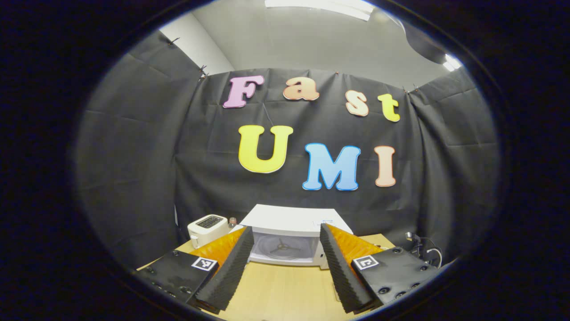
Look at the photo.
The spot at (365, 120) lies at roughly 84 cm from the camera.
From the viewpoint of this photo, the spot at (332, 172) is 85 cm away.
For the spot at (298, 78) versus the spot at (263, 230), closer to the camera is the spot at (263, 230).
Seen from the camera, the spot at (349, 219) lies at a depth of 81 cm.
